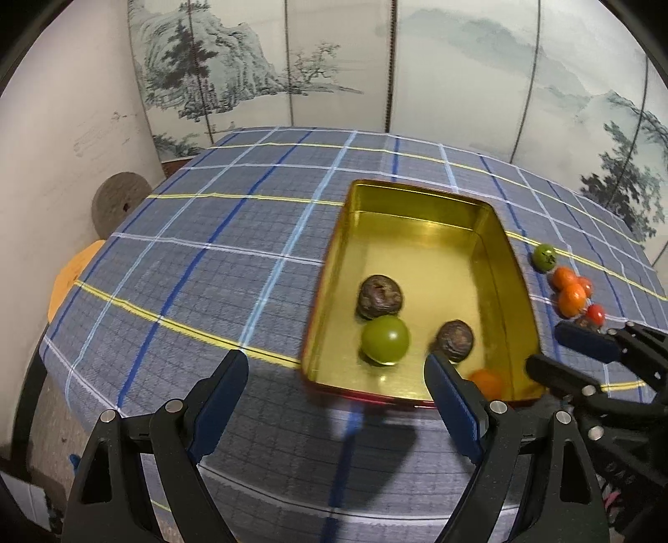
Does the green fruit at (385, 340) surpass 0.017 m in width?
Yes
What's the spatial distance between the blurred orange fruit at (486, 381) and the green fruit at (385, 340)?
Roughly 0.087 m
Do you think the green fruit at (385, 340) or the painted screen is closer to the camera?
The green fruit
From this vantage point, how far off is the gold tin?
Roughly 0.277 m
